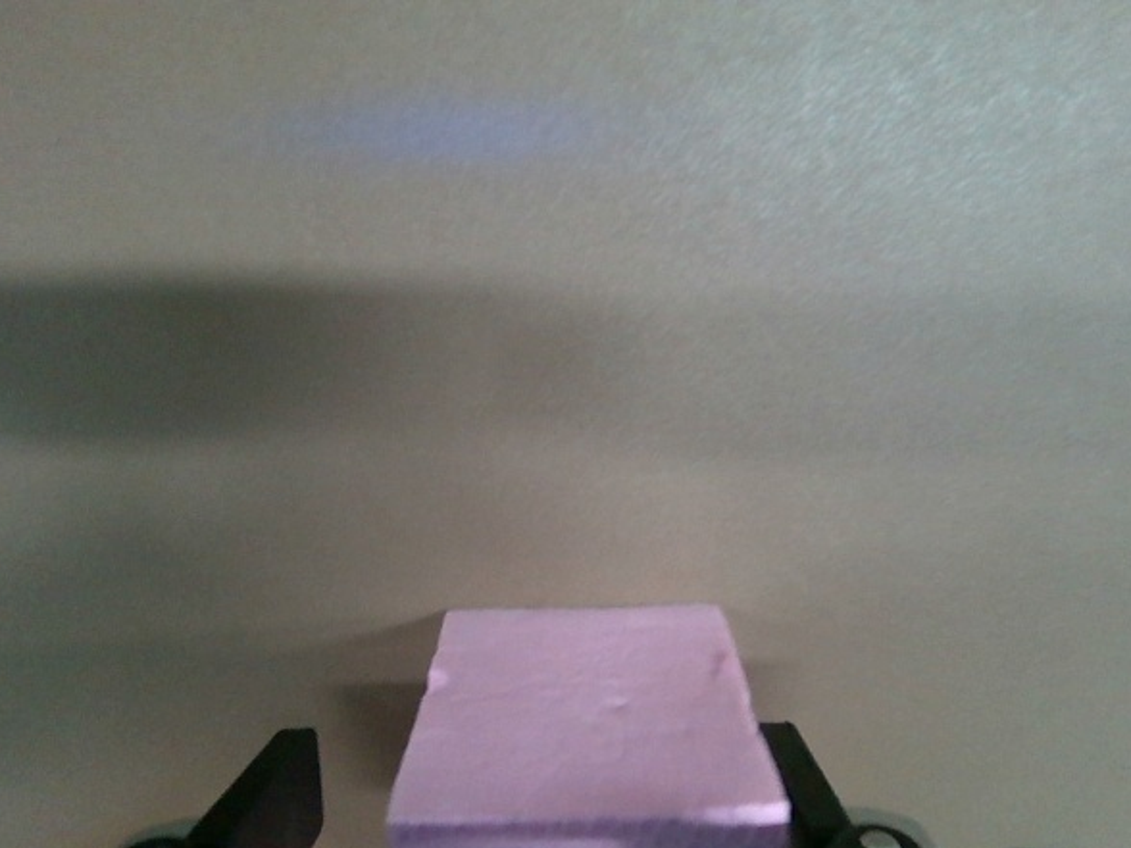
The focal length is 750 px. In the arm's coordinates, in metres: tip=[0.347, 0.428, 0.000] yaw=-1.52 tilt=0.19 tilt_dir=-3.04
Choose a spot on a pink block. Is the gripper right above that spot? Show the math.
Pink block: at (585, 723)
Spot straight below the gripper: (541, 722)
Offset right in the picture ~ 0.010 m
Offset up in the picture ~ 0.027 m
Picture right, in the arm's axes = (cos(yaw), sin(yaw)) = (cos(-1.52), sin(-1.52)) = (0.051, -0.999)
Picture up, in the arm's axes = (-sin(yaw), cos(yaw)) = (0.999, 0.051)
Move = offset right * picture right + offset up * picture up = 0.010 * (0.051, -0.999) + 0.027 * (0.999, 0.051) = (0.027, -0.009) m
Target = tip + move = (0.347, 0.428) + (0.027, -0.009) = (0.374, 0.419) m
Length of the move = sqrt(0.027**2 + (-0.009)**2) = 0.028 m
Lined up (within 0.02 m)? 0.028 >= 0.02, so no
